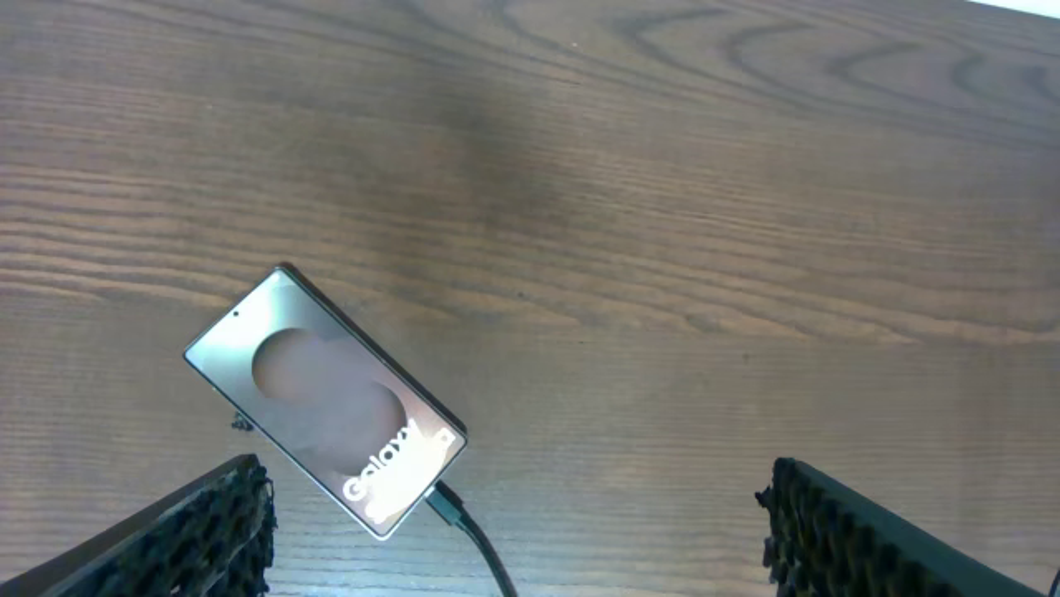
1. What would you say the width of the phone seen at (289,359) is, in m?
About 0.082 metres
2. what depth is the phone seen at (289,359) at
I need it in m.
About 0.329 metres
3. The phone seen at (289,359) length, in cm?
About 16.4 centimetres
